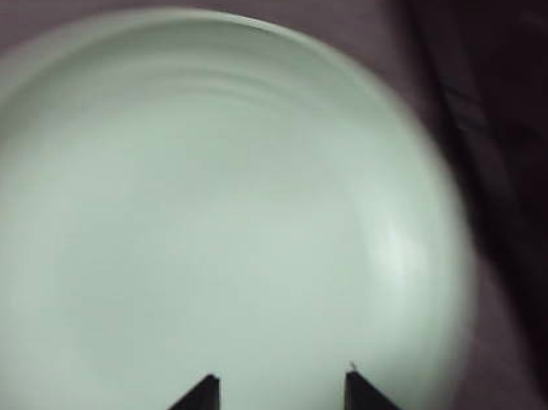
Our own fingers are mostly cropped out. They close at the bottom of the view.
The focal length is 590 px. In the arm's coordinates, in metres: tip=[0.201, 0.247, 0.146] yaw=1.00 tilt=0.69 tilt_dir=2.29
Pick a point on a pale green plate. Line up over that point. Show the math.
Pale green plate: pixel (167, 198)
Going straight down, the gripper lands at: (212, 408)
Gap right in the picture: about -0.024 m
Gap up in the picture: about 0.082 m
Picture right, in the arm's axes = (cos(yaw), sin(yaw)) = (cos(1.00), sin(1.00)) = (0.540, 0.841)
Picture up, in the arm's axes = (-sin(yaw), cos(yaw)) = (-0.841, 0.540)
Move = gap right * picture right + gap up * picture up = -0.024 * (0.540, 0.841) + 0.082 * (-0.841, 0.540) = (-0.082, 0.024) m
Target = tip + move = (0.201, 0.247) + (-0.082, 0.024) = (0.119, 0.271) m
Length of the move = sqrt((-0.082)^2 + 0.024^2) = 0.085 m
Lined up before moving (within 0.02 m)? 0.085 >= 0.02, so no
